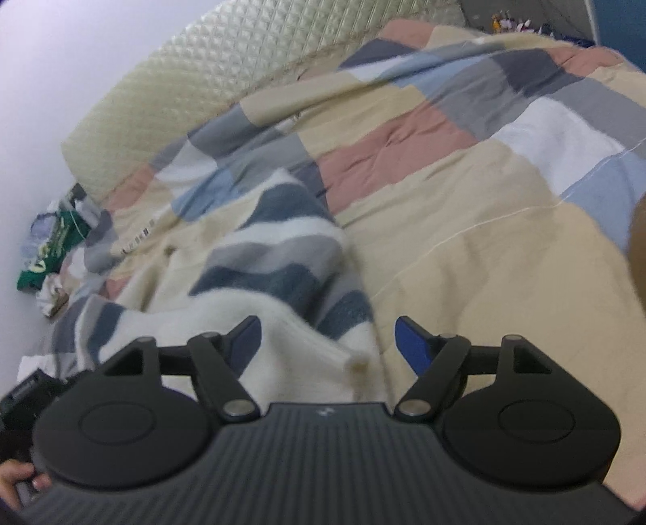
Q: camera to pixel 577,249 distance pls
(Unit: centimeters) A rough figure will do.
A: Close to 18cm.
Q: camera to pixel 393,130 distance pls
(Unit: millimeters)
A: Close to 492mm.
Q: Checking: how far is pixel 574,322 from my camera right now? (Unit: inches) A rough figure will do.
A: Approximately 6in.
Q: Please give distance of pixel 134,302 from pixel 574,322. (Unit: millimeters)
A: Around 585mm.
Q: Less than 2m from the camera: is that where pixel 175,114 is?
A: yes
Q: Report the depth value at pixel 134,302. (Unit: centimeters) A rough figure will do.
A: Approximately 44cm.
